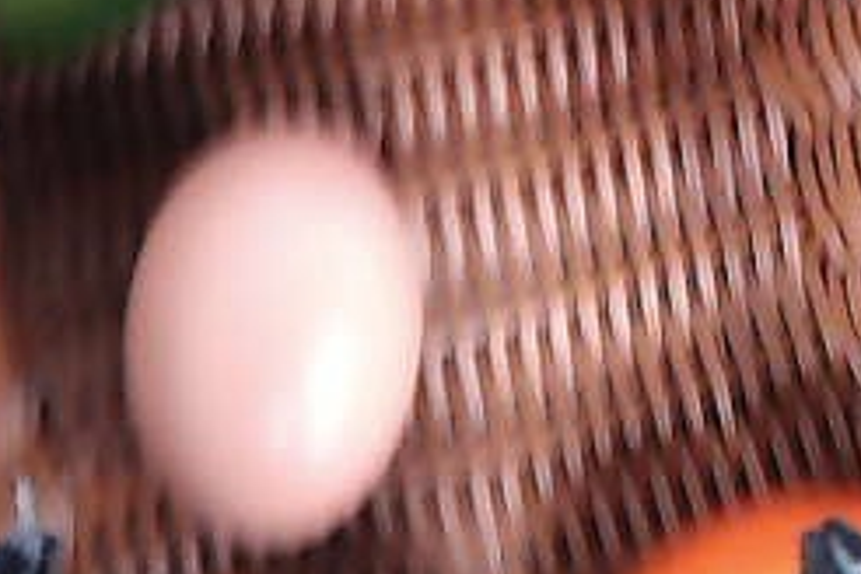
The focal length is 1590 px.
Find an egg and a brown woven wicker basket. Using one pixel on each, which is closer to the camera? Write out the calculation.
Egg: pixel (278, 274), depth: about 22.2 cm
Brown woven wicker basket: pixel (824, 204), depth: about 26.2 cm
Compare the depths: 22.2 < 26.2
Closer: egg
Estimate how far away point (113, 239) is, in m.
0.258
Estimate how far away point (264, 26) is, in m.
0.264
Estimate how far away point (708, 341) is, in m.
0.263
